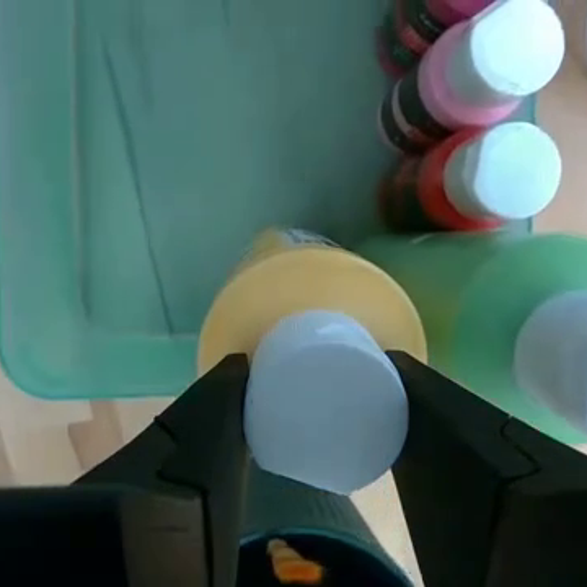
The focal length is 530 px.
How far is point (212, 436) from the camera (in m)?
0.070
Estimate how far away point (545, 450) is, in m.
0.065
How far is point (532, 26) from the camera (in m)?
0.142
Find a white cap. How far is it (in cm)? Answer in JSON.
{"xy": [328, 408], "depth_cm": 8.1}
